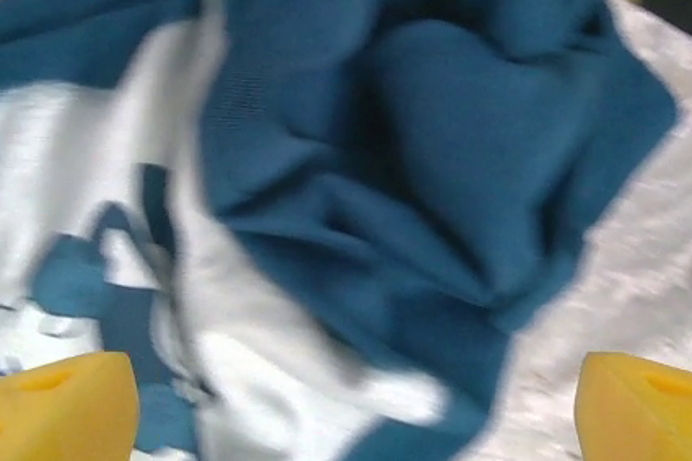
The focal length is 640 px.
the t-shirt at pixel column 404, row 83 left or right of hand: Right.
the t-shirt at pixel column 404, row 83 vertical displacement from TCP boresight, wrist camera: Up by 0.006 m.
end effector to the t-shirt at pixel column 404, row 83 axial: 0.116 m.
